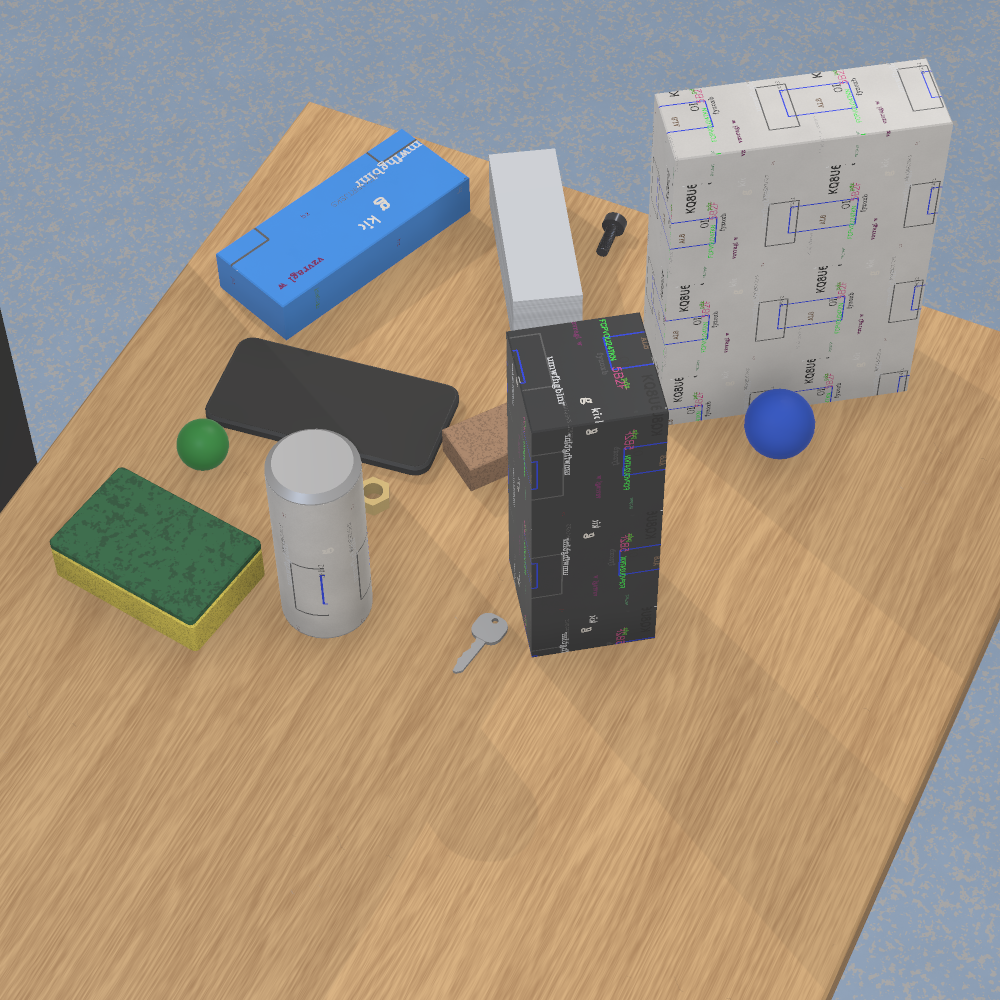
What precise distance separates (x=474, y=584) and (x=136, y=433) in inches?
9.42

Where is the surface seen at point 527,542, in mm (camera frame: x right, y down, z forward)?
(15, 23, 1438)

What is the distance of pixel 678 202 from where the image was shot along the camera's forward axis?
145.6cm

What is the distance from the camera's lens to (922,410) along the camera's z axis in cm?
161.6

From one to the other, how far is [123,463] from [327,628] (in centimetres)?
18.8

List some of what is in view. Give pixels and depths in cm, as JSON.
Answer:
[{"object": "nut", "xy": [379, 489], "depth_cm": 157.6}, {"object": "ball", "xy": [202, 444], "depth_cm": 156.9}]

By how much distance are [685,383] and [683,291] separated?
0.273ft

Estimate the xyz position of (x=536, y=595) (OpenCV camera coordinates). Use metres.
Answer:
(0.020, 0.053, 1.458)

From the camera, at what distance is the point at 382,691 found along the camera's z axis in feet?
4.90

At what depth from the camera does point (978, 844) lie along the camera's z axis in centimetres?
249.6

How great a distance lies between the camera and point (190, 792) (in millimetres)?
1453

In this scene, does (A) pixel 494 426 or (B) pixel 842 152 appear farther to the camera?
(A) pixel 494 426

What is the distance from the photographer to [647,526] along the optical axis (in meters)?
1.43

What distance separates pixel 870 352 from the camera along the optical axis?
1.59 meters

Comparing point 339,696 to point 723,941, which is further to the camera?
point 339,696

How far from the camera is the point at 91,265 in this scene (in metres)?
2.97

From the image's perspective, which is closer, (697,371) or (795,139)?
(795,139)

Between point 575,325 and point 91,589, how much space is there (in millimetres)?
344
